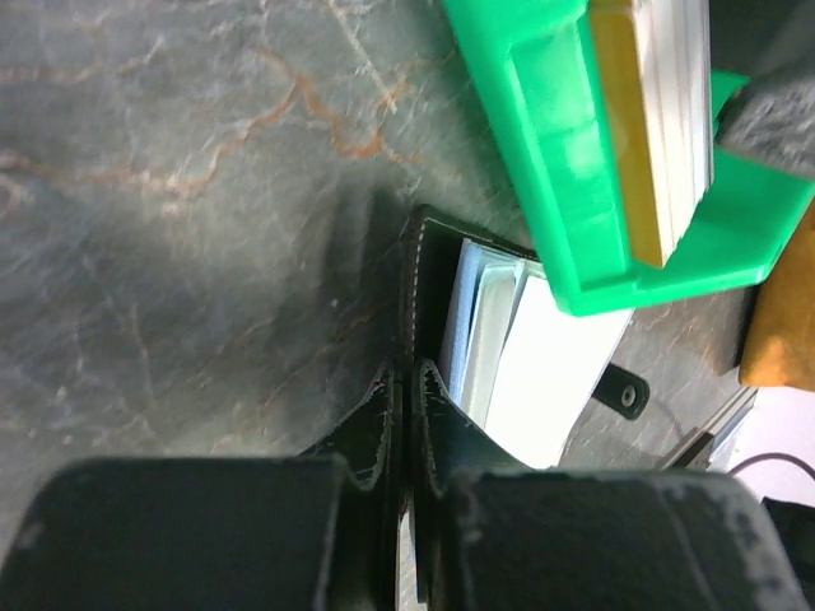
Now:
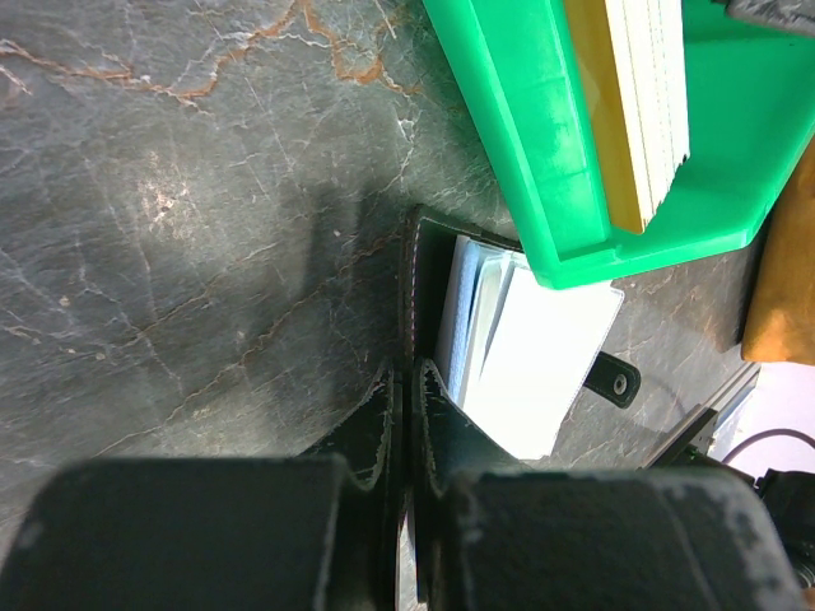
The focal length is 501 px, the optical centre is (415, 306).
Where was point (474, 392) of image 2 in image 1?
hidden
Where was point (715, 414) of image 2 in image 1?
[711, 438]
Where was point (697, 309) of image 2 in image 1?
[695, 339]
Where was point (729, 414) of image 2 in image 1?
[725, 436]
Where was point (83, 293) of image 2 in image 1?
[80, 383]
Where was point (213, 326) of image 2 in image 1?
[209, 402]
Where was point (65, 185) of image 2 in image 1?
[64, 283]
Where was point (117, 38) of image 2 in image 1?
[118, 140]
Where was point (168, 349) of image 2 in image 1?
[165, 428]
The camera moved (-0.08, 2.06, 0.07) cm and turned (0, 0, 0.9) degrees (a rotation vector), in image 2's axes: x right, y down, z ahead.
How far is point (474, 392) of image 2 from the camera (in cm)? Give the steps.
Same point in image 1: hidden, so can't triangulate
Depth ≈ 17.7 cm
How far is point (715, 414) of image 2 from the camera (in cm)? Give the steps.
Same point in image 1: (711, 438)
Lens distortion: small
Without the rotation = (711, 438) rotated by (0, 0, -0.9) degrees = (713, 433)
Shift in y = 433 − 414 = 19 px
Pixels from centre = 433 − 306 = 127 px
Depth = (focal length × move down − pixels from centre × move ahead) ÷ shift = (501 × 2.06 − 127 × 0.07) ÷ 19 = (1032.06 − 8.89) ÷ 19 = 1023.17 ÷ 19 = 53.9 cm
